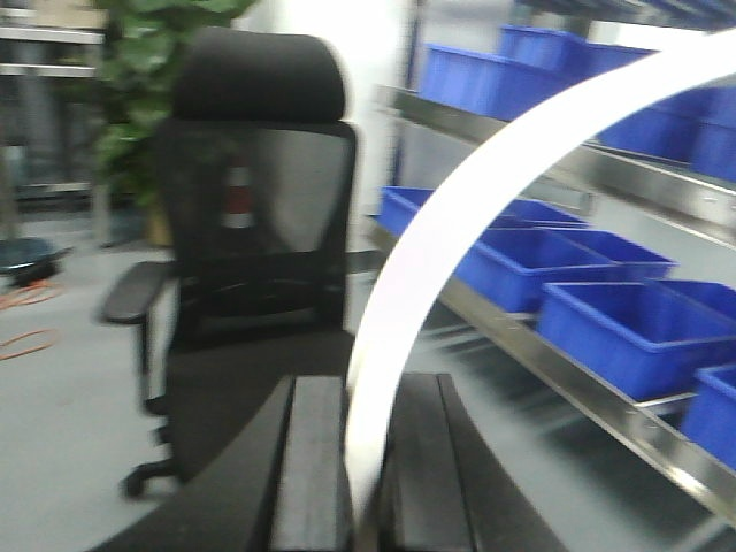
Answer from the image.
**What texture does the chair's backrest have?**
See-through black mesh

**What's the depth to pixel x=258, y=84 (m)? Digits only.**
1.30

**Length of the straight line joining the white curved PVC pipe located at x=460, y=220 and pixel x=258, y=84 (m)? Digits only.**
1.28

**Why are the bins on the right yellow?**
The bins on the right are blue, not yellow.

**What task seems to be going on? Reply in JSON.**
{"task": "holding a curved white strip or tube in the gripper"}

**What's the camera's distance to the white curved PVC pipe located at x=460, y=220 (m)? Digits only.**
0.09

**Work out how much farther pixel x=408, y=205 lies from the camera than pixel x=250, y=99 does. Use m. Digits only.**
0.85

